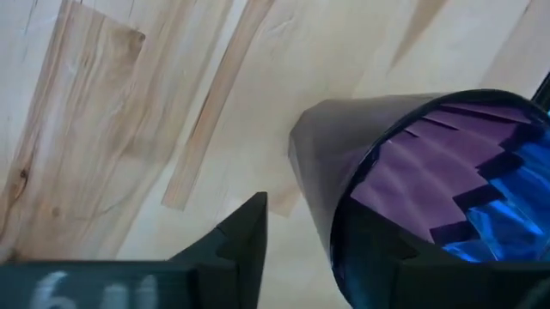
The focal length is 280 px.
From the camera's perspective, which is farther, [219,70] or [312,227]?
[312,227]

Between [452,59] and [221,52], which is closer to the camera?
[221,52]

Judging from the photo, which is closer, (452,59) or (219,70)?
(219,70)

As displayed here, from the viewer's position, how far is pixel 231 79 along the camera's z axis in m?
0.176

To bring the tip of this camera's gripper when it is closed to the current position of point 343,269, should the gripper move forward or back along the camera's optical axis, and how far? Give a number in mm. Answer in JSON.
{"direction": "back", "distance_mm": 18}

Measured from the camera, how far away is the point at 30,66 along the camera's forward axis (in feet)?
0.504

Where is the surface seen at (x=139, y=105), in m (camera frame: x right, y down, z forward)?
(-0.084, -0.032, 0.170)

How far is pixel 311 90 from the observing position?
0.187m

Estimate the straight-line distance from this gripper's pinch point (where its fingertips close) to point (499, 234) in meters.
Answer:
0.081

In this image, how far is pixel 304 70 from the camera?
0.183 m

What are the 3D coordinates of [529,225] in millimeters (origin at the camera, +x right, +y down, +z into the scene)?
(95, 26, 103)

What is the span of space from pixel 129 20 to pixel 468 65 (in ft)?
0.756

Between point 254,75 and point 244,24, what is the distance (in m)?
0.031

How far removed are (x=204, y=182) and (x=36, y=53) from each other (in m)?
0.119

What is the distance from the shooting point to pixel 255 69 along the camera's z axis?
0.580 ft

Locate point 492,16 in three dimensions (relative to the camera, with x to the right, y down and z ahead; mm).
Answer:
(153, -100, 195)

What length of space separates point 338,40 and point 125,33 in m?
0.129

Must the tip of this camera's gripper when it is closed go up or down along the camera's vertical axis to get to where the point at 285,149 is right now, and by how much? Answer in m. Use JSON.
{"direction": "up", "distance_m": 0.024}

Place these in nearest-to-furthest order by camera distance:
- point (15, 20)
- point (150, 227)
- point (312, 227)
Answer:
point (15, 20) < point (150, 227) < point (312, 227)

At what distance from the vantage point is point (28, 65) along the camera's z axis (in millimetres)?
153

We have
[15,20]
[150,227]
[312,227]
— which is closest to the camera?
[15,20]

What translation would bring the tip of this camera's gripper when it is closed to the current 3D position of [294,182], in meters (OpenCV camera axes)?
(0.003, 0.000, 0.095)

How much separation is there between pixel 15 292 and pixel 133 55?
0.509ft

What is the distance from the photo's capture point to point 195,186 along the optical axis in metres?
0.191

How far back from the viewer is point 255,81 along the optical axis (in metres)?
0.179

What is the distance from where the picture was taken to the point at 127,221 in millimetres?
189

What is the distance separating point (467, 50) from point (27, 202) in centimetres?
31.4
